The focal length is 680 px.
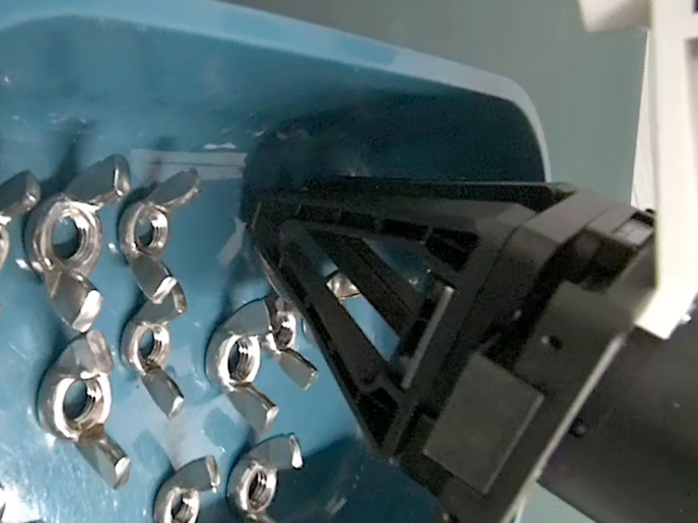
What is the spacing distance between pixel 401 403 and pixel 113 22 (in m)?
0.111

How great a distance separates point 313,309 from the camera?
198 mm

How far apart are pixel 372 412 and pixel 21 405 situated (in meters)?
0.089

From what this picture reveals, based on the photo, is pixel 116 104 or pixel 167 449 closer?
pixel 116 104

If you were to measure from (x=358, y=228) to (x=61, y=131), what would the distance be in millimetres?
83

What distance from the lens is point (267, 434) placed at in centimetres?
23.4

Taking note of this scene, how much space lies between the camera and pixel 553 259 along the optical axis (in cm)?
17.2

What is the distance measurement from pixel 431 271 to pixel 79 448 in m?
0.100

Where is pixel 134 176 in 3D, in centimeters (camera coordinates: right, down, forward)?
(-5.7, -2.1, 17.5)

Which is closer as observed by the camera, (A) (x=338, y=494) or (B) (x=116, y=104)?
(B) (x=116, y=104)

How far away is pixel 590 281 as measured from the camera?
17.1 cm

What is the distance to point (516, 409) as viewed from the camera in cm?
15.8

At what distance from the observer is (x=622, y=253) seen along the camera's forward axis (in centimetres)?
17.1

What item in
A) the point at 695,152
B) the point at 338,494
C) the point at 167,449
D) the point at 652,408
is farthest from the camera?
the point at 338,494

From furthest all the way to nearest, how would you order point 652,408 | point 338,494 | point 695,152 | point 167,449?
point 338,494 → point 167,449 → point 652,408 → point 695,152

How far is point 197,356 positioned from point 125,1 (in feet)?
0.403

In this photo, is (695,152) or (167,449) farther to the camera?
(167,449)

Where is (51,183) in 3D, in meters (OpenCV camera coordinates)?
(-0.072, -0.018, 0.155)

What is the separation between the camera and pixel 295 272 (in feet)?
0.658

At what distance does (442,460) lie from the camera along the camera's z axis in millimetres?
161

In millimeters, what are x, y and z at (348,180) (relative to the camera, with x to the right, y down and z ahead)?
(-2, -22, 212)

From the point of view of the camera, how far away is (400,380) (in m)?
0.178
